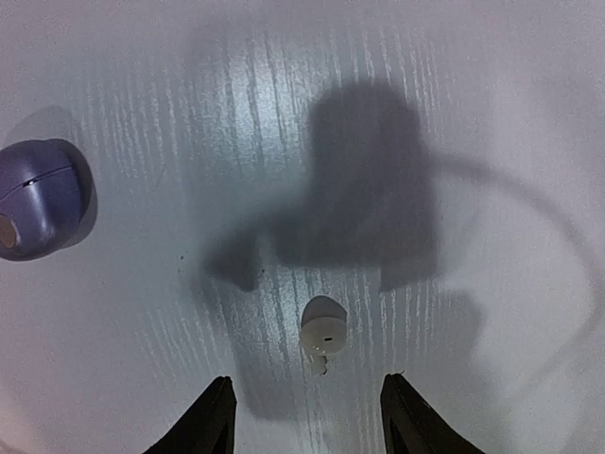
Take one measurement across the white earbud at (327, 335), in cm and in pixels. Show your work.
Real size ≈ 1.9 cm
Edge pixels: (300, 335), (347, 335)
Apparent size = 347 - 300 = 47 px
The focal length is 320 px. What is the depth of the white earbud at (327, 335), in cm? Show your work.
Depth = focal length · real size / apparent size = 320 · 1.9 / 47 = 12.9 cm
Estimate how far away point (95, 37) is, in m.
0.096
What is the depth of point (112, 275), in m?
0.126
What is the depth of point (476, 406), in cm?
14.7
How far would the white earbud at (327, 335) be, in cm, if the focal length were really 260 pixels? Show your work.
Depth = focal length · real size / apparent size = 260 · 1.9 / 47 = 10.5 cm
